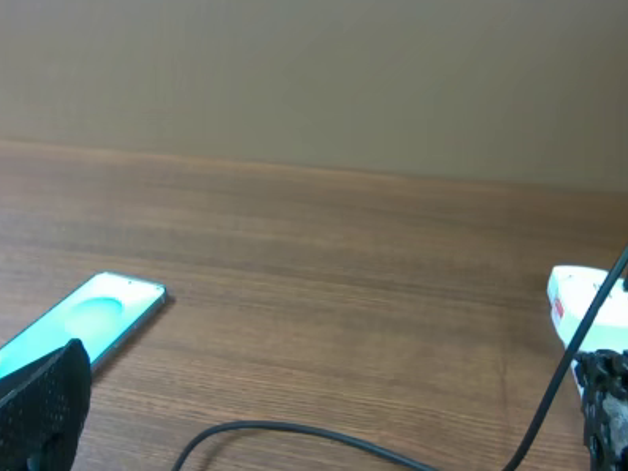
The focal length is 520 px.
The phone at column 98, row 315 lies to the gripper's left.
